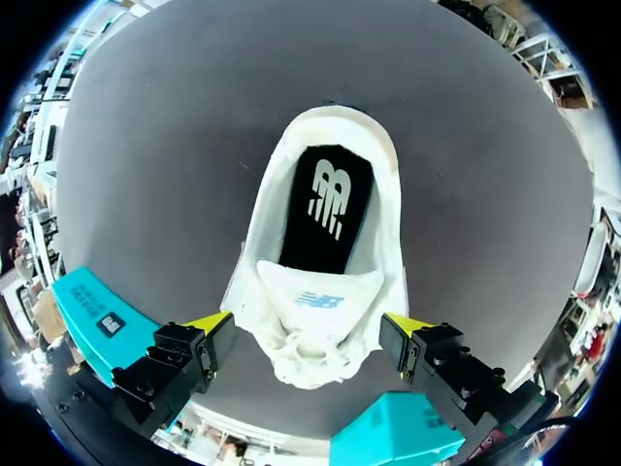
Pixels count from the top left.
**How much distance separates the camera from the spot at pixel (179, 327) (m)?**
0.067 m

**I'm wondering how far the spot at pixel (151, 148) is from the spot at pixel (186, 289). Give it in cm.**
20.4 cm

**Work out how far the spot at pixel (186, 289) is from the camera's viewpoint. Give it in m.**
0.247 m

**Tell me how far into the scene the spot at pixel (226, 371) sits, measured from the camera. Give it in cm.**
29.2 cm

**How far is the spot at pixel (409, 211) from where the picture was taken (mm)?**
190 mm

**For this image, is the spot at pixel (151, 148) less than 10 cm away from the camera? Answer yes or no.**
no

